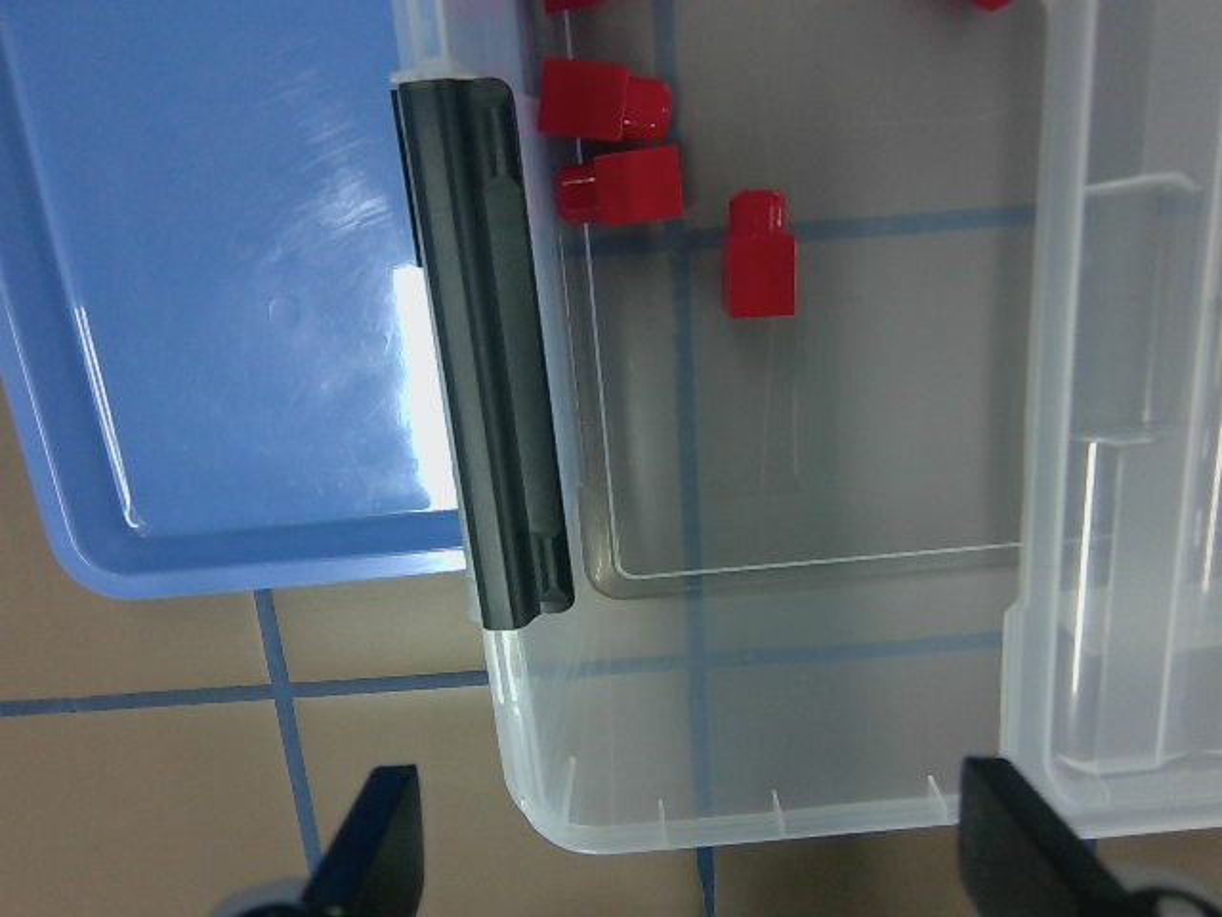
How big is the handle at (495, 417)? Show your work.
True span ≈ 17.3 cm
Endpoints: (450, 81), (524, 624)
Span in pixels = √((524 - 450)² + (624 - 81)²) = 548 px
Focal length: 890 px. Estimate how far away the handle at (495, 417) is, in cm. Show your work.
Distance = focal length · true span / span in pixels = 890 · 17.3 / 548 = 28.1 cm
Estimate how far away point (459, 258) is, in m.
0.27
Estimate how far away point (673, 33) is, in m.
0.41
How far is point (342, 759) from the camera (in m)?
0.52
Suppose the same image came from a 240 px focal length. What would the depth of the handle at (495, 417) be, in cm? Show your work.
Distance = focal length · true span / span in pixels = 240 · 17.3 / 548 = 7.6 cm
